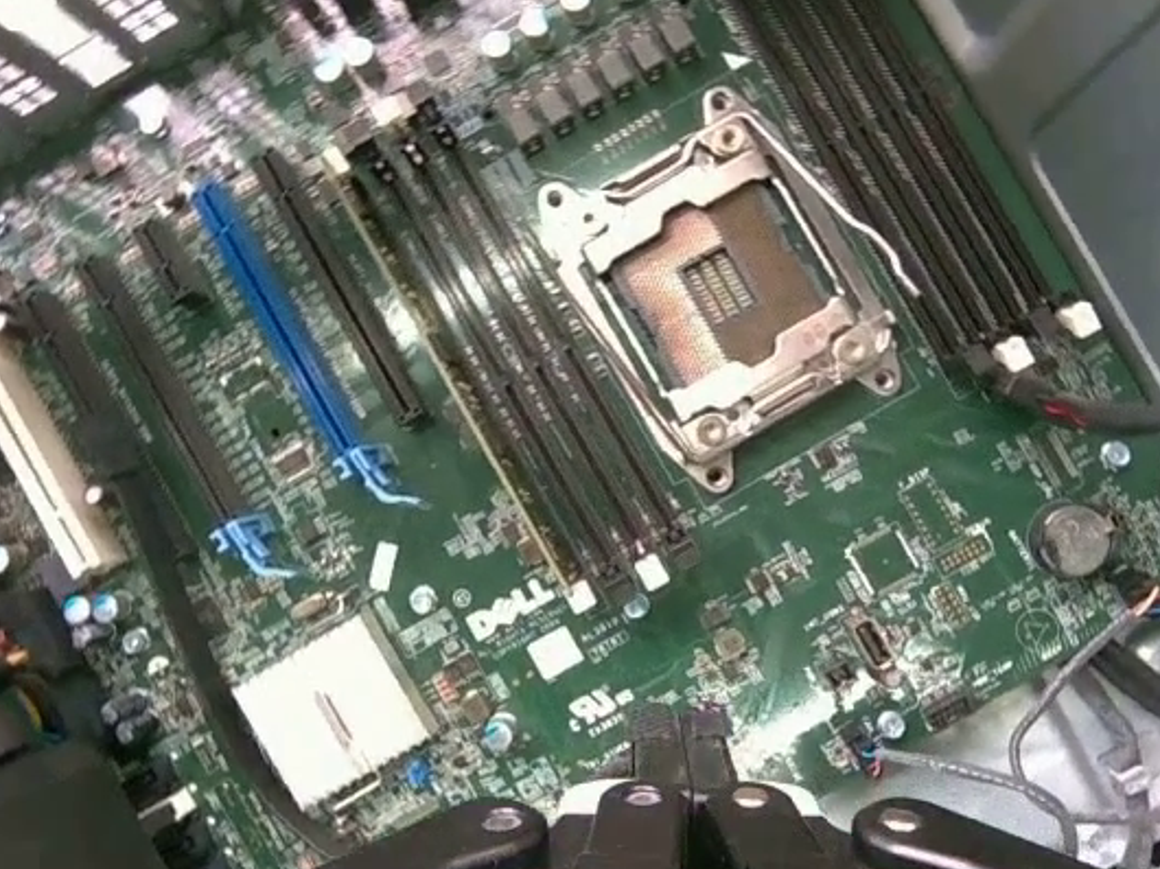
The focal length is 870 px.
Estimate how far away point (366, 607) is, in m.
0.255
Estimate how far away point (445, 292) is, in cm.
25.1
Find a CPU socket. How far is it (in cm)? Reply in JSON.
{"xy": [718, 287], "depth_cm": 25.0}
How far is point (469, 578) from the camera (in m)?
0.254
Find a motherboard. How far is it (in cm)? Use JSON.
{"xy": [462, 379], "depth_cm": 24.5}
